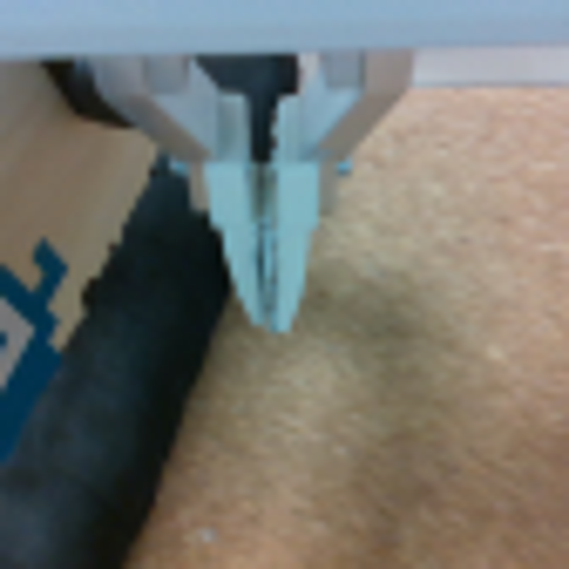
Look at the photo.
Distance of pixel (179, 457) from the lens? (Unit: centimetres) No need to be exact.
Pixel (179, 457) sits about 31 centimetres away.

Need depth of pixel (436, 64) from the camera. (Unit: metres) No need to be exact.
Somewhere near 0.40 metres.

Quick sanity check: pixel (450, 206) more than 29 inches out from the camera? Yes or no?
no

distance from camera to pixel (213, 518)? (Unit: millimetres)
Maybe 295 millimetres.

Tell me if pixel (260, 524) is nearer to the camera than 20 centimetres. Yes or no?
no

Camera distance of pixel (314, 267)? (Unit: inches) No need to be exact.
Looks like 14 inches.

